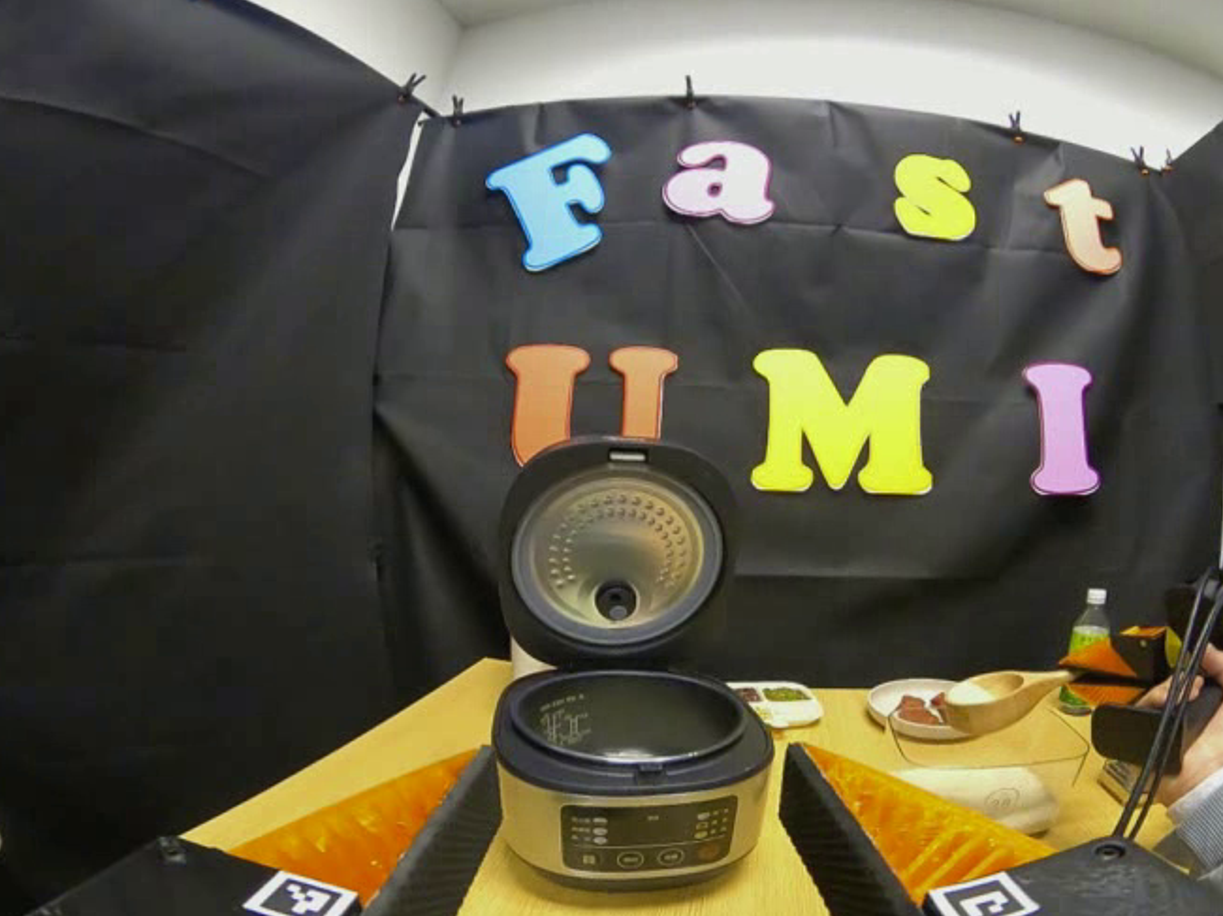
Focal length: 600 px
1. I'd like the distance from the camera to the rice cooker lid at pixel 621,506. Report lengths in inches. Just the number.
22
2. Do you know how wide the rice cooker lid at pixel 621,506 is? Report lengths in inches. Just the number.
8
